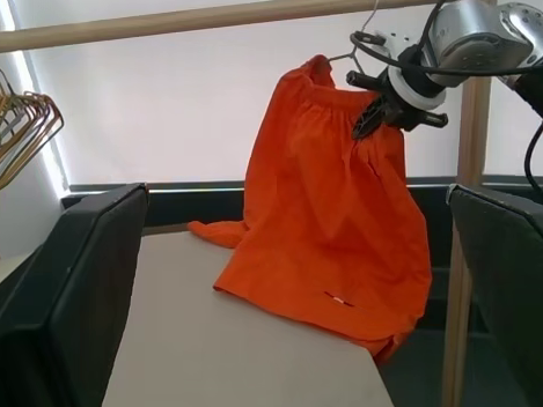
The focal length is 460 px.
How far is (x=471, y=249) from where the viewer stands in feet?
0.33

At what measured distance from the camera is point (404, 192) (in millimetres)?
565

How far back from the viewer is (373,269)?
587 mm

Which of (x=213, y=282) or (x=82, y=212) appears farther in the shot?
(x=213, y=282)

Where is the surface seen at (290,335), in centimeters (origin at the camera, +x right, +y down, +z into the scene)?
(1.9, 14.2, 50.1)

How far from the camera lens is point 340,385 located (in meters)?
0.43

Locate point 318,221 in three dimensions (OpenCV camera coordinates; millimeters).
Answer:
(62, 23, 613)

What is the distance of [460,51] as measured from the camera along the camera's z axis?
395 millimetres

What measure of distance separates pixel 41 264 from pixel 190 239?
652 mm

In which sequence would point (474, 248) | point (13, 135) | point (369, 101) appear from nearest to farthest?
point (474, 248) → point (369, 101) → point (13, 135)

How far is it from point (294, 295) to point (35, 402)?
0.50m

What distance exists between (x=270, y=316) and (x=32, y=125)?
525 mm

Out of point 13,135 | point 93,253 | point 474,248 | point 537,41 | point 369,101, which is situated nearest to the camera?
point 93,253

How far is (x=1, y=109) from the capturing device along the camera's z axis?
0.68 m

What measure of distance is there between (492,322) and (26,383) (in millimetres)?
84

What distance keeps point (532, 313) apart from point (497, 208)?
2.1 cm

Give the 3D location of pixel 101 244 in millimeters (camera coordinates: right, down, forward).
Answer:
(-28, 7, 76)

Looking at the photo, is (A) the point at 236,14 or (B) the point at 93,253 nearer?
(B) the point at 93,253

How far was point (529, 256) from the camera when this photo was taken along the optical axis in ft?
0.26

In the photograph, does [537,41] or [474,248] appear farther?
[537,41]

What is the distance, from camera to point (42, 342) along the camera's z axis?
0.06 metres

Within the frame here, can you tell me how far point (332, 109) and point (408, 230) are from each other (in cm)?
18.3

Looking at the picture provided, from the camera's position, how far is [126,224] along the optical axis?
0.289 ft
